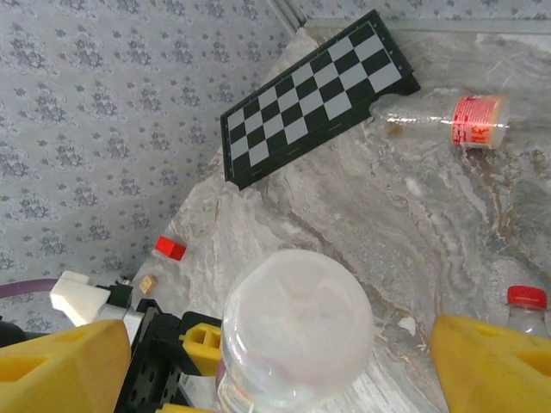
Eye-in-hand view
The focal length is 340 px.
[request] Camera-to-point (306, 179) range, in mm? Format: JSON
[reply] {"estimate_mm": 565}
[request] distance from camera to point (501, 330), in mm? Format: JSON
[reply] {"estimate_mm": 79}
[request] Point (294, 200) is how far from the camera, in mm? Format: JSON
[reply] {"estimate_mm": 562}
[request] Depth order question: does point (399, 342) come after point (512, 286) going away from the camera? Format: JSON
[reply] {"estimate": true}
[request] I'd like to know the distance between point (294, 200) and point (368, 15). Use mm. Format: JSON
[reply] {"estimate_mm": 348}
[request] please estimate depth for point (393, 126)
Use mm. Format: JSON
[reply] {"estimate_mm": 509}
